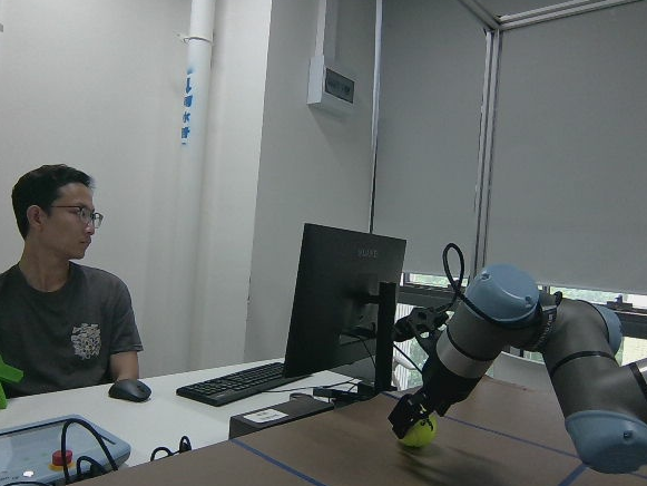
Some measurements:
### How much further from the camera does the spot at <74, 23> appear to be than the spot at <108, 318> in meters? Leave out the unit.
0.79

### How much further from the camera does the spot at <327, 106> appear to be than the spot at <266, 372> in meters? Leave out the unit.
1.21

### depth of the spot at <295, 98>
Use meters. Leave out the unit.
2.59

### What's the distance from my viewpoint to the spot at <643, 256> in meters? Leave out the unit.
2.34

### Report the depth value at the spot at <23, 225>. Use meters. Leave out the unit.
1.32

